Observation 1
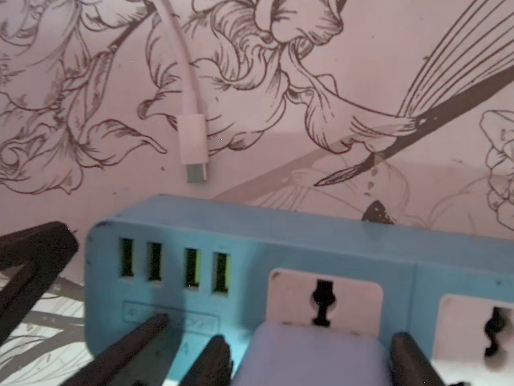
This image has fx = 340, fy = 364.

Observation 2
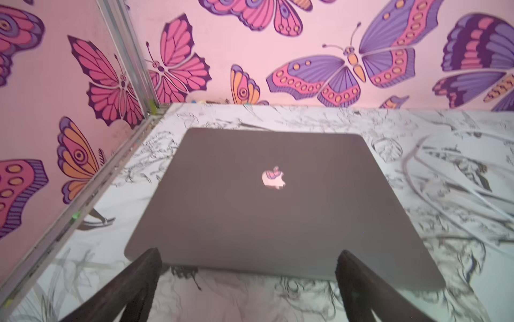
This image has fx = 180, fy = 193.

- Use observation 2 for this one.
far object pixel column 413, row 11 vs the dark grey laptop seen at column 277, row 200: pixel column 413, row 11
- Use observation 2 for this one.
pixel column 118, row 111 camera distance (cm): 39
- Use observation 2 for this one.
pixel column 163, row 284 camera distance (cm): 17
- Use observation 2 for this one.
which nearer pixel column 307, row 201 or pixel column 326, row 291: pixel column 326, row 291
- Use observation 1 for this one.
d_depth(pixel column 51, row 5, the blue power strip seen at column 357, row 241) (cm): 4
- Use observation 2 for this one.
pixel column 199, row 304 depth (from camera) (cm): 16
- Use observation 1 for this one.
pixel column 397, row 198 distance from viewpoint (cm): 12
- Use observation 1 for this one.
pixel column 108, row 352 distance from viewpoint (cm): 10
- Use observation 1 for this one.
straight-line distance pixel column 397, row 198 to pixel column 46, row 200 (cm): 15
